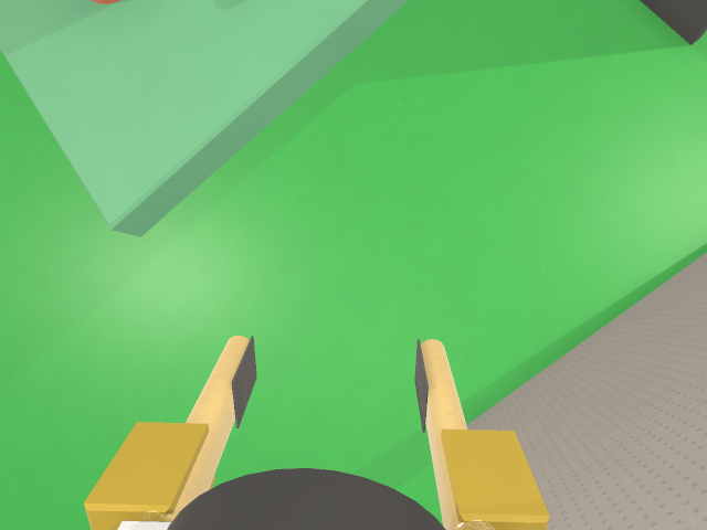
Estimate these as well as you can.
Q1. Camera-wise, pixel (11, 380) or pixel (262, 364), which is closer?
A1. Pixel (262, 364), it seems.

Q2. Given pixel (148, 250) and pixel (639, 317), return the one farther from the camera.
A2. Pixel (148, 250) sits farther back.

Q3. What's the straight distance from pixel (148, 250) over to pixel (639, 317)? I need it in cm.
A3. I get 104.1 cm.

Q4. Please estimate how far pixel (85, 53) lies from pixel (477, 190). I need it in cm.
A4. Estimated: 78.9 cm.

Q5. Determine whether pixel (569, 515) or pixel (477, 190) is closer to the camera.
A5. That's pixel (569, 515).

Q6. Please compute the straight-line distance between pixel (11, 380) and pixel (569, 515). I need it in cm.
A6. Around 134.3 cm.

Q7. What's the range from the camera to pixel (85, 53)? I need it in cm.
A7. 29.4 cm from the camera.

